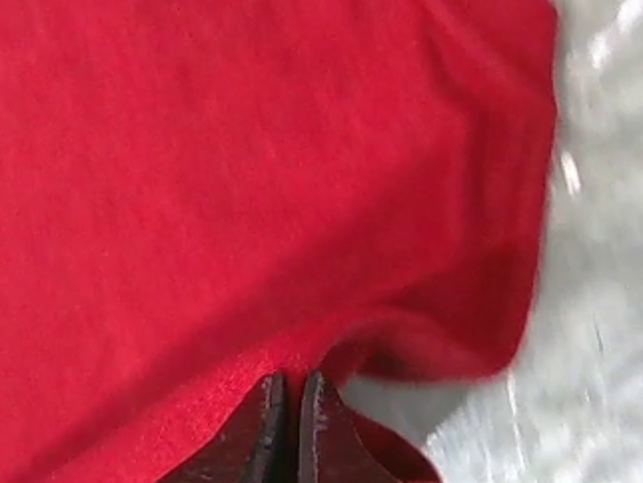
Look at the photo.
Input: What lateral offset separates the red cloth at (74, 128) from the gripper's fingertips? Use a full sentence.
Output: Seen from the wrist camera, the red cloth at (74, 128) is offset from the fingertips by 7.2 cm left.
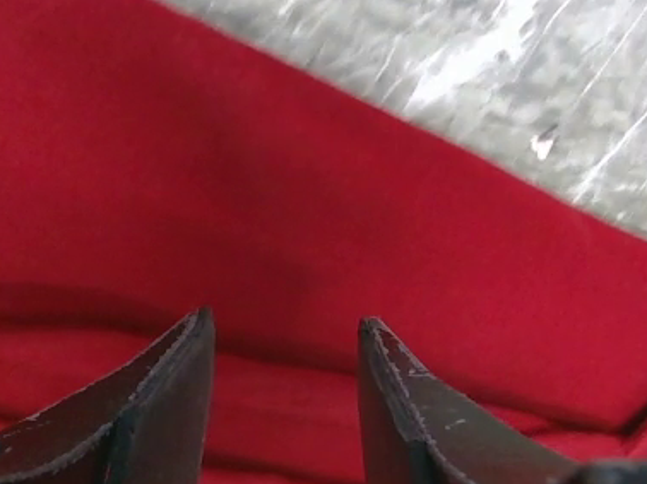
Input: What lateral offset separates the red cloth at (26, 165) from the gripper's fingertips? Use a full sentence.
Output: Seen from the wrist camera, the red cloth at (26, 165) is offset from the fingertips by 6.4 cm left.
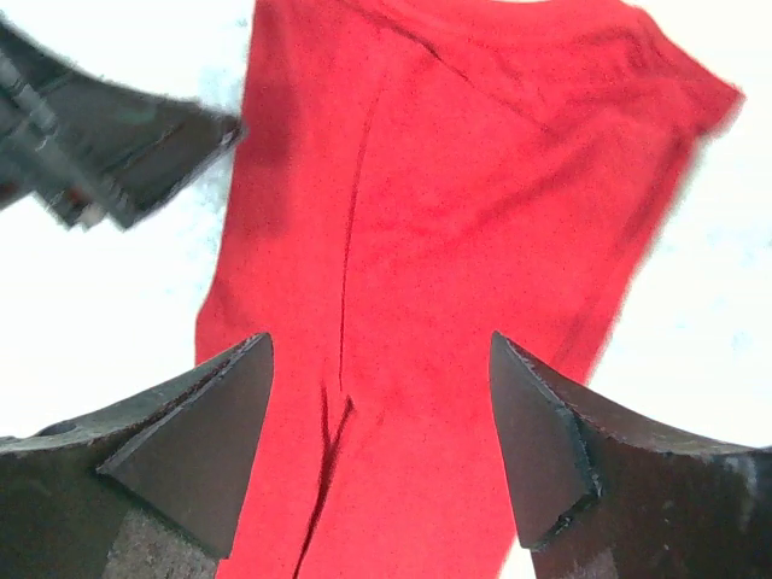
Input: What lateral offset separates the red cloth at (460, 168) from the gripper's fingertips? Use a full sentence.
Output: Seen from the wrist camera, the red cloth at (460, 168) is offset from the fingertips by 4.1 cm right.
